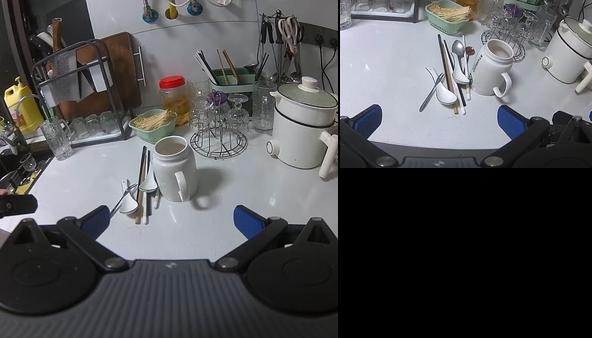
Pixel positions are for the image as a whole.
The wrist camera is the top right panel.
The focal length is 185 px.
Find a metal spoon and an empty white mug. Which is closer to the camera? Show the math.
Metal spoon: pixel (457, 48), depth: about 54.7 cm
Empty white mug: pixel (492, 70), depth: about 40.1 cm
Compare the depths: 40.1 < 54.7
Closer to the camera: empty white mug
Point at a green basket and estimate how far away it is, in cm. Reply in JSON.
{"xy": [448, 15], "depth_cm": 60.1}
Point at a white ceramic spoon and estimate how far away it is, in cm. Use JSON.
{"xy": [446, 94], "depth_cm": 43.4}
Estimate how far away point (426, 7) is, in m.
0.61
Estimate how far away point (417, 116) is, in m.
0.39
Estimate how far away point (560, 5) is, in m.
0.64
